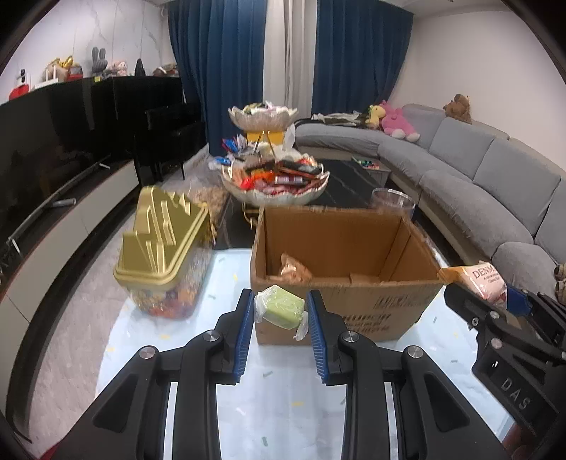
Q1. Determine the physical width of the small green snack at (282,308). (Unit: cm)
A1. Something like 2.7 cm.

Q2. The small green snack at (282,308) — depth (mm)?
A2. Approximately 111 mm.

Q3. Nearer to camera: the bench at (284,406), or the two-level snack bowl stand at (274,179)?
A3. The bench is in front.

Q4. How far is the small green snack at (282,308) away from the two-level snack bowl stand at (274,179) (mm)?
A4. My estimate is 432 mm.

